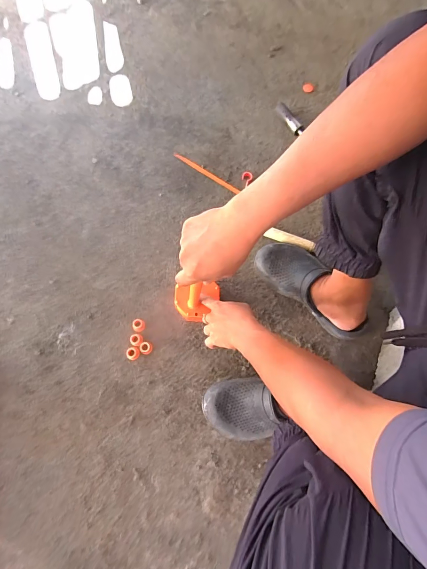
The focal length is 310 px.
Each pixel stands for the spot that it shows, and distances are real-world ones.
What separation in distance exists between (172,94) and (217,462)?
93.1 centimetres

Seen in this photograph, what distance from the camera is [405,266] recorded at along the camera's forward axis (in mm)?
416

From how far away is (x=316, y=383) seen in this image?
0.32 m

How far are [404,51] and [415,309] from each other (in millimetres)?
303

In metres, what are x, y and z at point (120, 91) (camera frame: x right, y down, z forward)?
(-0.255, -0.529, 0.853)

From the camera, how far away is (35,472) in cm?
61.7

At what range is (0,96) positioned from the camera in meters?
0.83

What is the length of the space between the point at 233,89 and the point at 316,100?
239 mm

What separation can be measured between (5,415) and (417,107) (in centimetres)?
82.4

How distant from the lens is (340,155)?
0.30 meters

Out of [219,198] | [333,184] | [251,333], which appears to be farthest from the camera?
[219,198]

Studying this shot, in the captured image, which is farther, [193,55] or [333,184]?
[193,55]

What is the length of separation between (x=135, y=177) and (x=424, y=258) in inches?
26.01

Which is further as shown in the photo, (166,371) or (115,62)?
(115,62)

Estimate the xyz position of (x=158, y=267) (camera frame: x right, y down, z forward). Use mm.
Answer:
(-133, -40, 747)

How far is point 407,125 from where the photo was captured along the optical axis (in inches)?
10.66

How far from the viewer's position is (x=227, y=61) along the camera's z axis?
0.92 metres

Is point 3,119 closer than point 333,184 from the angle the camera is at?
No

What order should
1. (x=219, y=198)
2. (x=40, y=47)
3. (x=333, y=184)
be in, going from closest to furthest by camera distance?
(x=333, y=184) < (x=219, y=198) < (x=40, y=47)

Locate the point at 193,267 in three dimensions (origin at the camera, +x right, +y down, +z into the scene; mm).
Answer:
(-25, -21, 392)

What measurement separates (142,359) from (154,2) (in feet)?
3.44

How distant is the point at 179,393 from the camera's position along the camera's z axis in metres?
0.67

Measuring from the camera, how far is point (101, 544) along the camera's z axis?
0.60 metres
